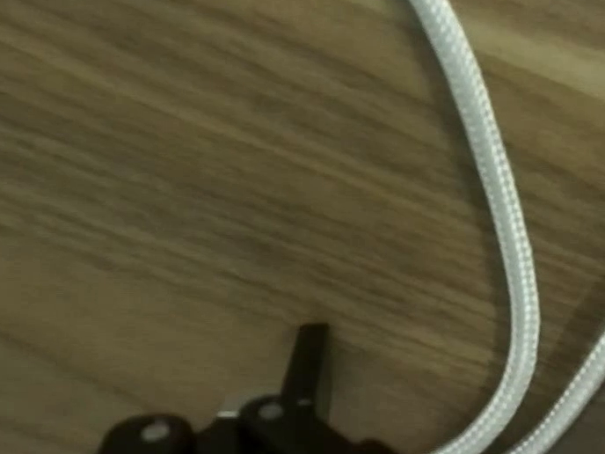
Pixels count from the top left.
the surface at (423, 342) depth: 0.153 m
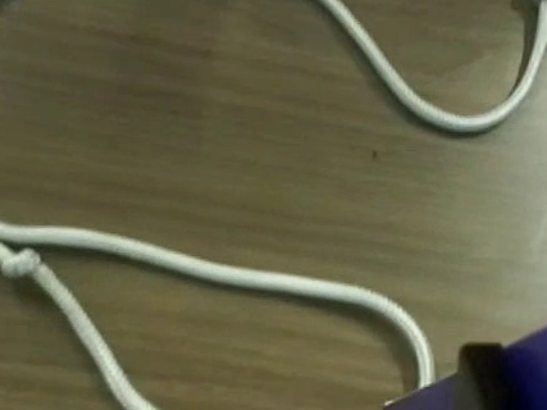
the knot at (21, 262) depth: 0.343 m
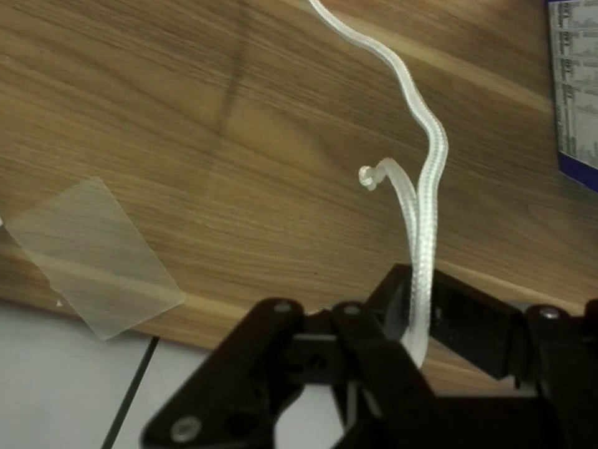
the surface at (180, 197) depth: 0.394 m
